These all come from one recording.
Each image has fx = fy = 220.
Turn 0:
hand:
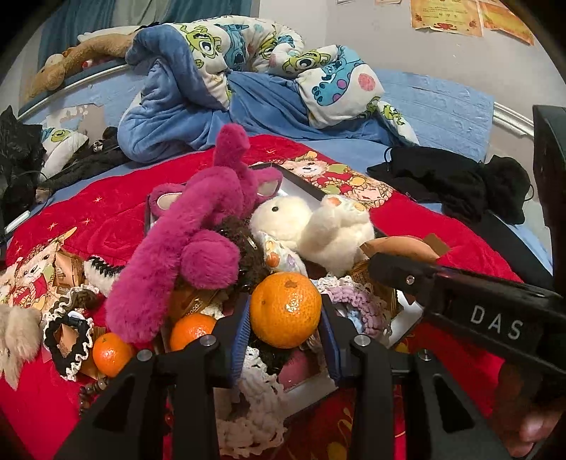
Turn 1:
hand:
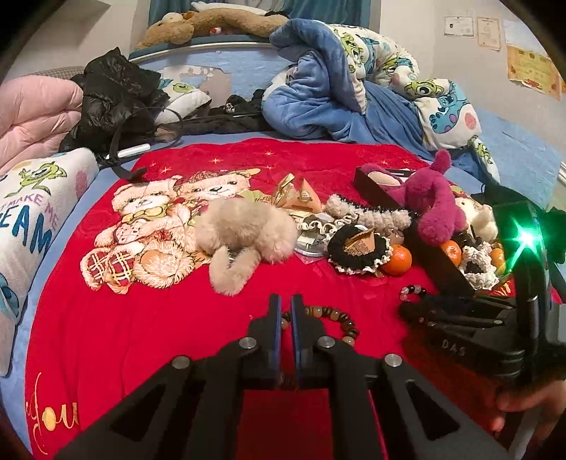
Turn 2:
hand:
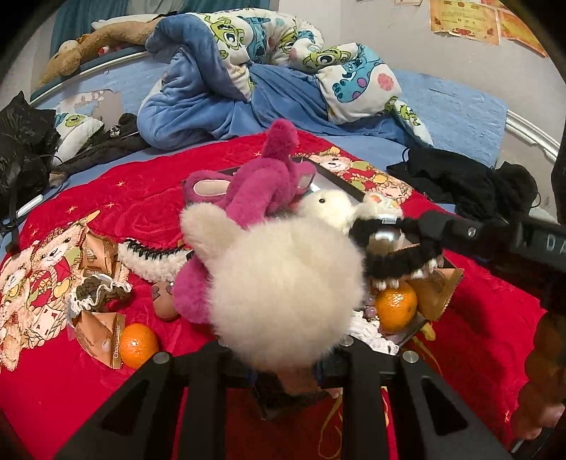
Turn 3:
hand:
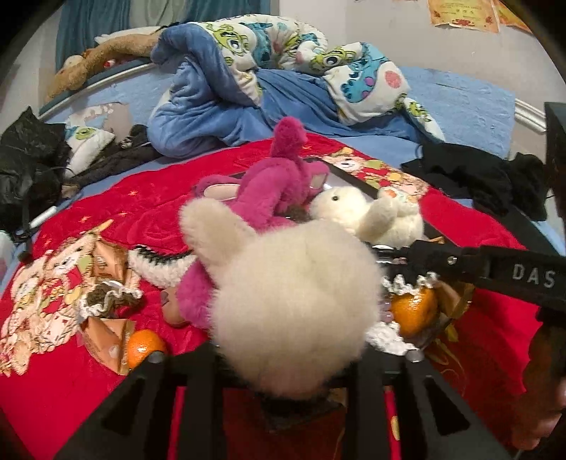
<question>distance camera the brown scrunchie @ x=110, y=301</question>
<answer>It's 14.1 centimeters away.</answer>
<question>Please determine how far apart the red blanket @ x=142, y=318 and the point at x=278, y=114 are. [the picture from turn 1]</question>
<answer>Around 74.5 centimeters, point to point.</answer>
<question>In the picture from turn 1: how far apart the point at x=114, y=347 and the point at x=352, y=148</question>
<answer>I get 73.9 centimeters.</answer>
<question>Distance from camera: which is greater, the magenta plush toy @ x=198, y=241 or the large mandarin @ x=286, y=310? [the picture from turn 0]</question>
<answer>The magenta plush toy is further away.</answer>
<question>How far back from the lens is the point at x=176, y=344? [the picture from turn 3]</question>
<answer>Estimated at 15.0 centimeters.</answer>
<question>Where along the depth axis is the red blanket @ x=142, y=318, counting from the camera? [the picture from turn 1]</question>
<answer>About 15.1 centimeters from the camera.</answer>
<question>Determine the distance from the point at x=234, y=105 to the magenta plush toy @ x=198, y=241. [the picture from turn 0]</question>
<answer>approx 72.6 centimeters</answer>
